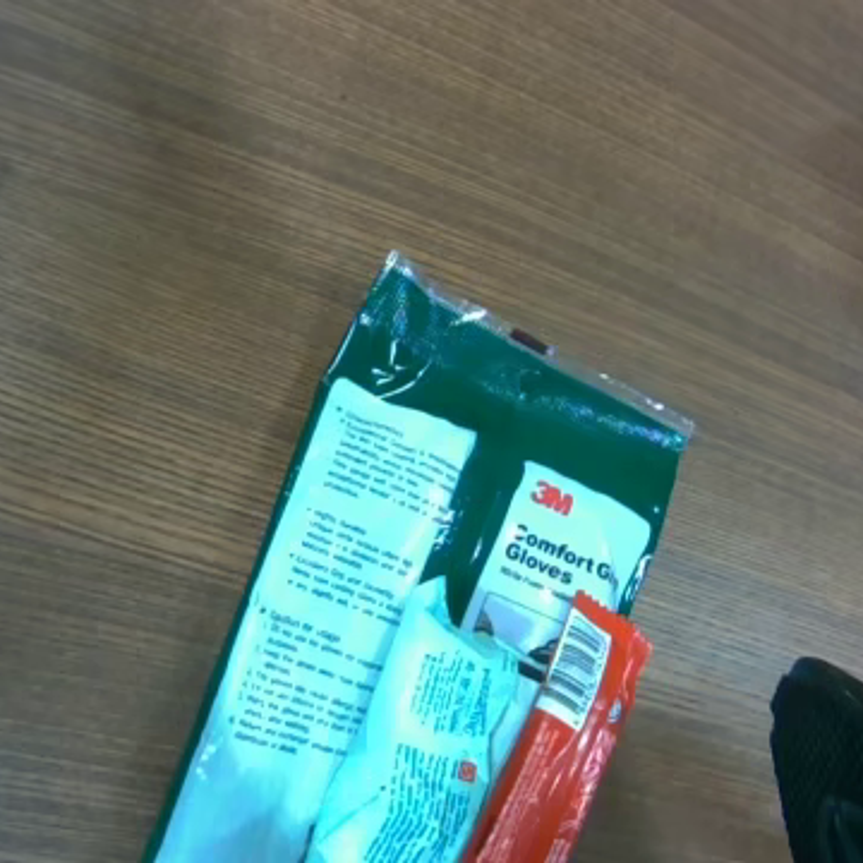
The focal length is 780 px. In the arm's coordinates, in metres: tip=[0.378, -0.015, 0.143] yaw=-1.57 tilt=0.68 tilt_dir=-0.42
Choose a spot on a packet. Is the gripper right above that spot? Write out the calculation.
Packet: pixel (535, 816)
Where the gripper would land: (204, 616)
Offset right in the image ≈ 0.098 m
Offset up in the image ≈ -0.059 m
Image right, in the arm's axes = (cos(yaw), sin(yaw)) = (cos(-1.57), sin(-1.57)) = (0.001, -1.000)
Image up, in the arm's axes = (-sin(yaw), cos(yaw)) = (1.000, 0.001)
Move = offset right · image right + offset up · image up = 0.098 · (0.001, -1.000) + (-0.059) · (1.000, 0.001) = (-0.059, -0.098) m
Goal = tip + move = (0.378, -0.015) + (-0.059, -0.098) = (0.319, -0.113) m
Distance to move = √((-0.059)² + (-0.098)²) = 0.114 m
Lined up (within 0.02 m)? 0.114 ≥ 0.02, so no
